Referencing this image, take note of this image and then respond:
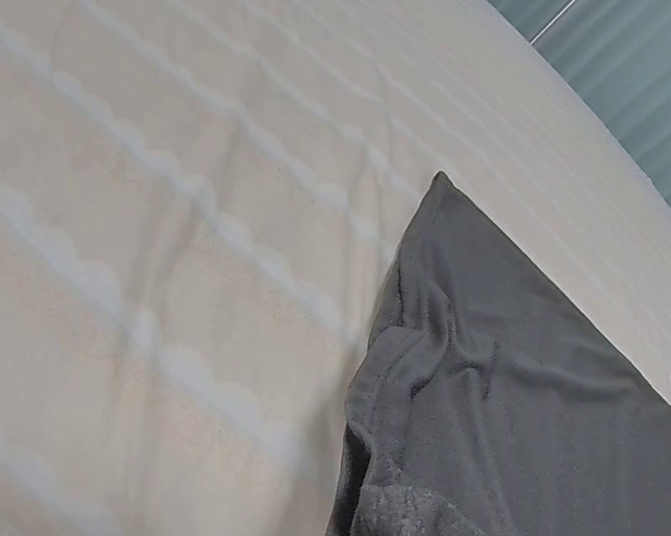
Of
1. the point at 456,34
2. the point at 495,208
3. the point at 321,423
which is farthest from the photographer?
the point at 456,34

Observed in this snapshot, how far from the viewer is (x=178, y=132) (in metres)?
0.265

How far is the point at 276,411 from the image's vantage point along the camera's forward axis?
19.8 centimetres

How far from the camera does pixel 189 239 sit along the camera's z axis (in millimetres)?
227

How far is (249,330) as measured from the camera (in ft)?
0.709

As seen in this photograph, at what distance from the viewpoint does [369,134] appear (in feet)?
1.231

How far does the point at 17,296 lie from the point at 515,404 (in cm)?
29.0

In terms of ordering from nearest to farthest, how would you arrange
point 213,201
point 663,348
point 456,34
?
point 213,201 → point 663,348 → point 456,34

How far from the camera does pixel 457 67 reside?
2.044ft

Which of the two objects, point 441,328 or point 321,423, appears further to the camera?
point 441,328

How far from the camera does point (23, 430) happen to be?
0.145 m

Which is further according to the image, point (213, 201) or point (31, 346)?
point (213, 201)

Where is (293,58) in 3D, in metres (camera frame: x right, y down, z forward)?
(-0.041, -0.190, 0.389)

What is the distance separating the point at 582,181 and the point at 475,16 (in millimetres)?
568

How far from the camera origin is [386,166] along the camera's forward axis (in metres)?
0.359

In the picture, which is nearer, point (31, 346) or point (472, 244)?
point (31, 346)

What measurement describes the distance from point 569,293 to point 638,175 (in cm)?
96.9

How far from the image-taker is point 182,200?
237 millimetres

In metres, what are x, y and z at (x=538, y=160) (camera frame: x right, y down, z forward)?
(0.284, -0.163, 0.584)

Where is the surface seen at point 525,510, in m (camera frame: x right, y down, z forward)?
(0.113, 0.147, 0.224)

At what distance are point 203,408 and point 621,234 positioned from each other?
70.3 centimetres

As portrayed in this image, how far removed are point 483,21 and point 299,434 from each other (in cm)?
111.8

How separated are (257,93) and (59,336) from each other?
0.229 metres
